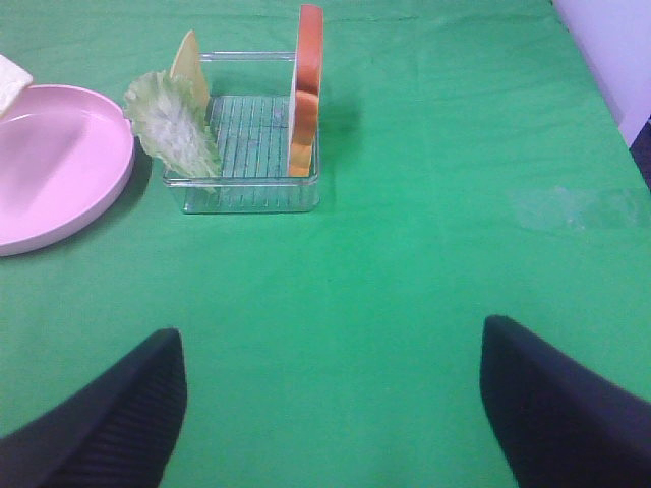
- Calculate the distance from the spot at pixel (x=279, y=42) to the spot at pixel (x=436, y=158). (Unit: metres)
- Approx. 0.267 m
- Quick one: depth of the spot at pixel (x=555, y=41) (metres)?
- Approx. 0.640 m
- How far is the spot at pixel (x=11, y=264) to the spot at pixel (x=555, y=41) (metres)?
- Approx. 0.642 m
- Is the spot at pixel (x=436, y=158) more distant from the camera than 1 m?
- No
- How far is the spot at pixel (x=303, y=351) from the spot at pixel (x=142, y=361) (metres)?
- Approx. 0.283 m
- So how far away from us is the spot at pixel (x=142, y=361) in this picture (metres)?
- Approx. 0.098 m
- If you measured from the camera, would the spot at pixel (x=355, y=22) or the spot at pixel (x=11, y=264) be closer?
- The spot at pixel (x=11, y=264)
